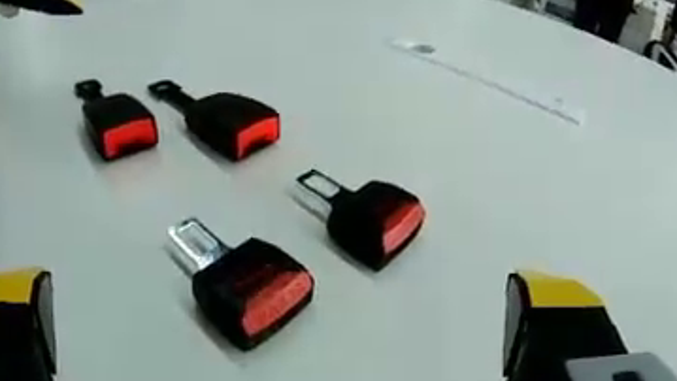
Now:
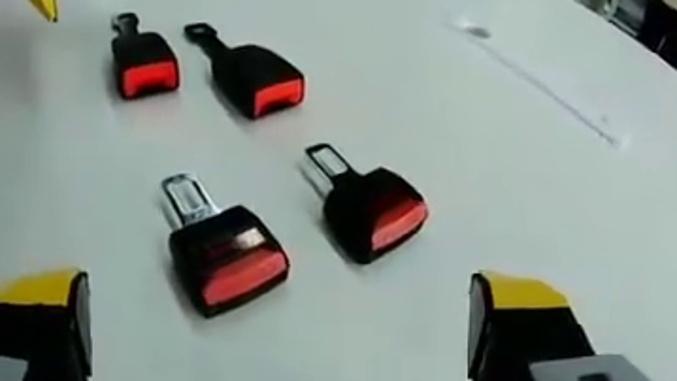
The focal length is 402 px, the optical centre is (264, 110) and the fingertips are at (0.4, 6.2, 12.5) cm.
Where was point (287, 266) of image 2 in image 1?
[312, 285]
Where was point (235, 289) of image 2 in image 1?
[270, 316]
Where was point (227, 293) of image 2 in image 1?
[263, 321]
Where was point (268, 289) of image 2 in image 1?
[299, 310]
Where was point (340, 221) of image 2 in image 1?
[346, 236]
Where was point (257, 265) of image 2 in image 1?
[285, 288]
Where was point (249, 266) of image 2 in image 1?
[279, 291]
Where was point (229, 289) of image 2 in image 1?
[264, 317]
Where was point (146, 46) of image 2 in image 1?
[117, 107]
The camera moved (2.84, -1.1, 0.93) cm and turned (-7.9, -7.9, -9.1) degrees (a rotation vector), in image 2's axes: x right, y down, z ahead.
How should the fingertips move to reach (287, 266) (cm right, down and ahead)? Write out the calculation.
Same point in image 1: (312, 285)
Lens distortion: small
With the camera's turn undone = (312, 285) rotated by (7.9, 7.9, 9.1) degrees = (342, 235)
Disparity in x = 342 − 287 = 55 px
Pixels from centre = 342 − 264 = 78 px
Depth = (focal length × move right − pixels from centre × move ahead) ÷ disparity = (402 × 2.84 − 78 × 0.93) ÷ 55 = (1141.68 − 72.54) ÷ 55 = 1069.14 ÷ 55 = 19.4 cm
Right of the camera ≈ 1.2 cm
Down from the camera ≈ 8.0 cm
From the fingertips = (right, down, depth) − fingertips = (1.2, 8.0, 19.4) − (0.4, 6.2, 12.5) = (0.8, 1.8, 6.9) cm
Would closing now pinch that exact spot? no
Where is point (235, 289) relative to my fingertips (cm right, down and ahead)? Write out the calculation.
Same point in image 1: (270, 316)
Lens distortion: large, but it has little effect on this depth
With the camera's turn undone = (270, 316) rotated by (7.9, 7.9, 9.1) degrees = (297, 254)
Disparity in x = 297 − 235 = 62 px
Pixels from centre = 297 − 264 = 33 px
Depth = (focal length × move right − pixels from centre × move ahead) ÷ disparity = (402 × 2.84 − 33 × 0.93) ÷ 62 = (1141.68 − 30.69) ÷ 62 = 1110.99 ÷ 62 = 17.9 cm
Right of the camera ≈ -1.4 cm
Down from the camera ≈ 8.6 cm
From the fingertips = (right, down, depth) − fingertips = (-1.4, 8.6, 17.9) − (0.4, 6.2, 12.5) = (-1.8, 2.4, 5.4) cm
Would closing now pinch that exact spot? no
